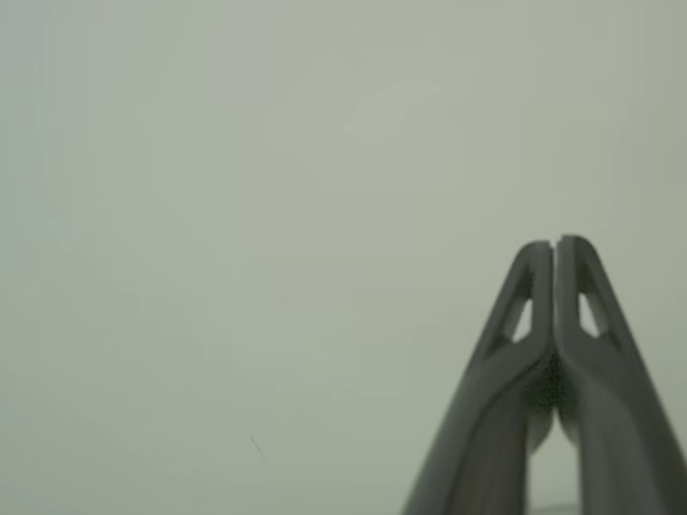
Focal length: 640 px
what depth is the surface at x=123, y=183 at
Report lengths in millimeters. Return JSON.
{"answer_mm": 628}

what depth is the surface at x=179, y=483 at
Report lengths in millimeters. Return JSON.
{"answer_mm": 875}

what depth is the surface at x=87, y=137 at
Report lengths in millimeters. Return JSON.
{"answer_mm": 607}

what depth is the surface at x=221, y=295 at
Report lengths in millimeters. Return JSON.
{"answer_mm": 689}

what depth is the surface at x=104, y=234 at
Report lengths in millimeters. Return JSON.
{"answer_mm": 664}

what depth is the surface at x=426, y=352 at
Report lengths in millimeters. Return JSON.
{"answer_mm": 702}

